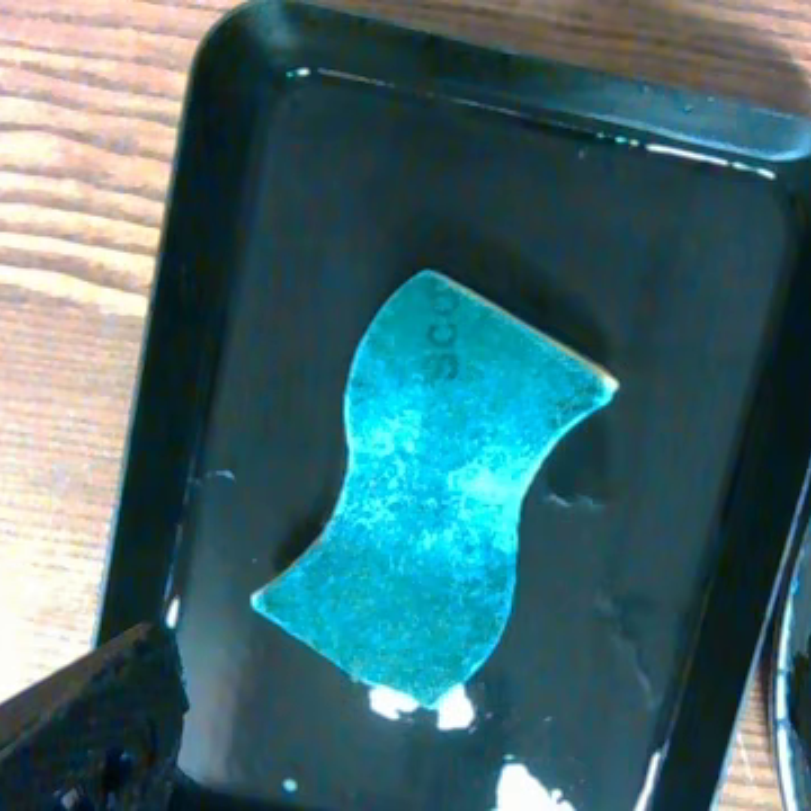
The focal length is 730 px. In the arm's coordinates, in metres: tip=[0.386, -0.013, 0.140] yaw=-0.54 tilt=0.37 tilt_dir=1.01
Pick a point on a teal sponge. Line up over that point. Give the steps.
Teal sponge: at (435, 483)
Where the gripper would land: (483, 490)
Error right in the image ≈ -0.014 m
Error up in the image ≈ 0.002 m
Image right, in the arm's axes = (cos(yaw), sin(yaw)) = (cos(-0.54), sin(-0.54)) = (0.858, -0.514)
Image up, in the arm's axes = (-sin(yaw), cos(yaw)) = (0.514, 0.858)
Move = error right · image right + error up · image up = -0.014 · (0.858, -0.514) + 0.002 · (0.514, 0.858) = (-0.011, 0.009) m
New position = tip + move = (0.386, -0.013) + (-0.011, 0.009) = (0.375, -0.004) m
Distance to move = √((-0.011)² + 0.009²) = 0.014 m
Lined up to begin with (within 0.02 m)? 0.014 < 0.02, so yes
